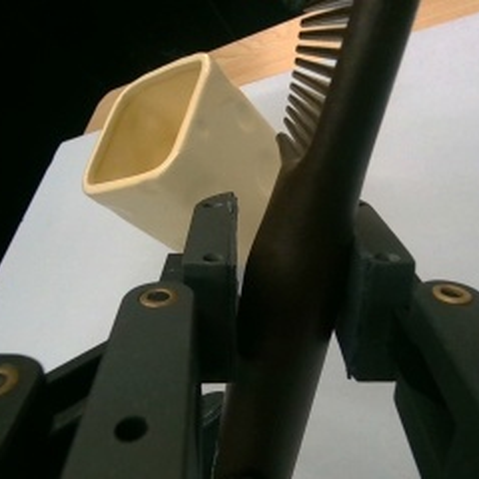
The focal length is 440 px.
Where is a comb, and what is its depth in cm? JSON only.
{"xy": [354, 34], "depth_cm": 7.6}
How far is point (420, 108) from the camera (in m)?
0.275
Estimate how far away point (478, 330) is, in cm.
6.5
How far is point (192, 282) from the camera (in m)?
0.078
